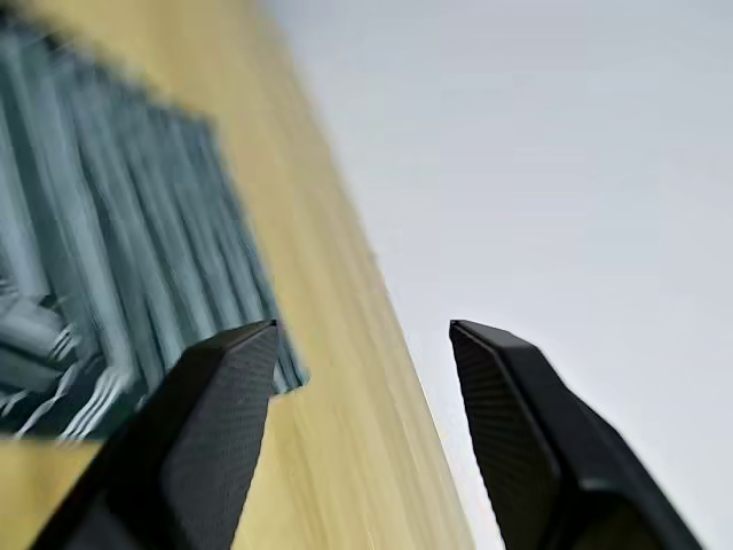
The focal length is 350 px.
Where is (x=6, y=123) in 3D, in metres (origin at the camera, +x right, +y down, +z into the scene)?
(-0.195, -0.094, 0.182)

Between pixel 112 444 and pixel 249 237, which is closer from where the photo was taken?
pixel 112 444

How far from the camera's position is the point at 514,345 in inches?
2.88

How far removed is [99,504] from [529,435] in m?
0.07

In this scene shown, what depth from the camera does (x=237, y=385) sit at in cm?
7.5

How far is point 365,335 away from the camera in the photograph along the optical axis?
55.6 centimetres

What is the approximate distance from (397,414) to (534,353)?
19.73 inches

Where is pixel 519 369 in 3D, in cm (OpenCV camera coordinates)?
(2.9, 1.4, 6.7)

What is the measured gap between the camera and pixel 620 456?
0.05m

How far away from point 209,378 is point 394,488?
42.4cm

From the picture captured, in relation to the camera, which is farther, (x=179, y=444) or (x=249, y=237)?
(x=249, y=237)

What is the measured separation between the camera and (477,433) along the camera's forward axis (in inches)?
3.20

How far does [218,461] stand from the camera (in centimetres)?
6.7

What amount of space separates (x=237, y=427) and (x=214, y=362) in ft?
0.05

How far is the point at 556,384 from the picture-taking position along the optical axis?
2.51 inches

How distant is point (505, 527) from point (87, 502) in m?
0.07

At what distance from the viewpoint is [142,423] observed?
0.192ft

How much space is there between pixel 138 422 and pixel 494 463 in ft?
0.22

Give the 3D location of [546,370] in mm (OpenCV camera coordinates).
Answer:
(34, 14, 67)

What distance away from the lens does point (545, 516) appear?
0.06 metres
